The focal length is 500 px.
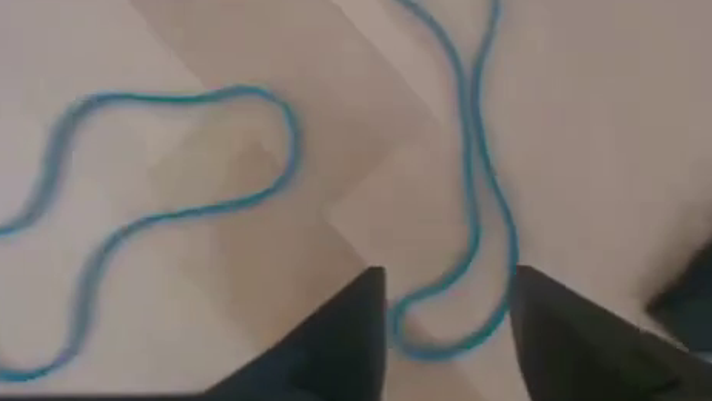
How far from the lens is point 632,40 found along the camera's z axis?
0.483ft

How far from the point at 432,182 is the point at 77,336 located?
0.128 meters

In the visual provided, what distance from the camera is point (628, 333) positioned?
70 millimetres

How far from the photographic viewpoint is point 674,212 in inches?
6.05

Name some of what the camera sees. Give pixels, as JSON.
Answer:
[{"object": "long blue band", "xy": [469, 147]}]

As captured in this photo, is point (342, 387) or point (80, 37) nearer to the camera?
point (342, 387)

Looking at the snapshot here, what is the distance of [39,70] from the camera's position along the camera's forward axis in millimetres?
161

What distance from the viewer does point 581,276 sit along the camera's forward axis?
15.9 cm

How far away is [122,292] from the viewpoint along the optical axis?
6.67 inches

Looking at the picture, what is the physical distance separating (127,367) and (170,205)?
58mm

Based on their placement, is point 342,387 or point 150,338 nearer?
point 342,387

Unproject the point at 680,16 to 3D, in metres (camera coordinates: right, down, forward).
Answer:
(0.099, -0.056, 0.145)

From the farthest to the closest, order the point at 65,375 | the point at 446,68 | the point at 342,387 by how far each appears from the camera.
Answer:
the point at 65,375 → the point at 446,68 → the point at 342,387

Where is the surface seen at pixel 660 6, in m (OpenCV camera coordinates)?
(0.092, -0.059, 0.145)

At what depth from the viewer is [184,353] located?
0.171 meters

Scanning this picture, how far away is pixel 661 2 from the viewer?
0.145 m

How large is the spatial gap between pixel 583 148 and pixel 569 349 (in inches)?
3.76

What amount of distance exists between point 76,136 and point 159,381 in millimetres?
85
